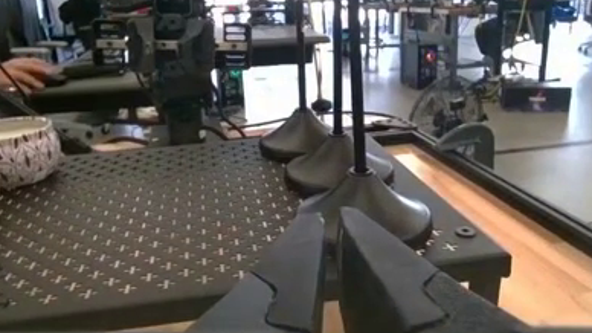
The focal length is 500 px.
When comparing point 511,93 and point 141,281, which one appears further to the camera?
point 511,93

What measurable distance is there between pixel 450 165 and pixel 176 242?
0.548 metres

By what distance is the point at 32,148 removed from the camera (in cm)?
32.5

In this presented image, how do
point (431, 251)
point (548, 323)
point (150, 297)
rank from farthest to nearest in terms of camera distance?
point (548, 323) → point (431, 251) → point (150, 297)

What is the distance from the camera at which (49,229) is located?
26.5 cm

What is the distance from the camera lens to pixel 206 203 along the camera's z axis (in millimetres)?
291

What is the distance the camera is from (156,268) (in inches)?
8.74

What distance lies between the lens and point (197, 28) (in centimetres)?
57.0

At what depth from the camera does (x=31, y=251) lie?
0.239 meters

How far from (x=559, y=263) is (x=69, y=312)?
0.432m

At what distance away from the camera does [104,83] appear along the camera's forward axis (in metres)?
1.174

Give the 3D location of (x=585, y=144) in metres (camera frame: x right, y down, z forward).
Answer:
(2.015, -0.157, 3.472)

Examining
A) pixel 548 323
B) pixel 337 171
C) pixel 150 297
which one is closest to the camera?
pixel 150 297

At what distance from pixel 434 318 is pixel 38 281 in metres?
0.199

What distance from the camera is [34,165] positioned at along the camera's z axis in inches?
12.87

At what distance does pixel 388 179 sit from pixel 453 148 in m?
0.493

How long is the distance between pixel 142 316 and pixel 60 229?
9.7 centimetres

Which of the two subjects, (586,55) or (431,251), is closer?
(431,251)

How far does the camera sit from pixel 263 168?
34.4cm

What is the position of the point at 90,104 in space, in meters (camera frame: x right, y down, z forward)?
(-0.481, -0.145, 1.144)

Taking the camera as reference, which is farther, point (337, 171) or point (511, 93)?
point (511, 93)

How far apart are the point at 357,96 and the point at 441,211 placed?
0.079 m

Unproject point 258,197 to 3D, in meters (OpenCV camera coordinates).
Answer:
(-0.022, 0.018, 0.294)
